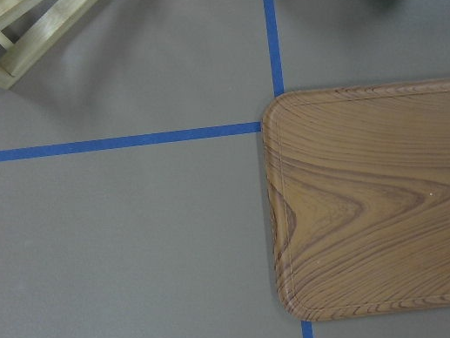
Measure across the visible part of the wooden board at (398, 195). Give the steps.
Actual size ≈ 21.3 cm
Edge pixels: (389, 84), (409, 309)
Size in the image = sqrt((409 - 389)^2 + (309 - 84)^2) = 226 px
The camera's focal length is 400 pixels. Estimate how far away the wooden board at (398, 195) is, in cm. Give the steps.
Depth = focal length * actual size / size in the image = 400 * 21.3 / 226 = 37.7 cm
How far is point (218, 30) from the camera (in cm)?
39.4
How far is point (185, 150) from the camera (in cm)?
39.1
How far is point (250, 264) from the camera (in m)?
0.39
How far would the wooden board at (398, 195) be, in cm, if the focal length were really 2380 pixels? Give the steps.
Depth = focal length * actual size / size in the image = 2380 * 21.3 / 226 = 224.3 cm
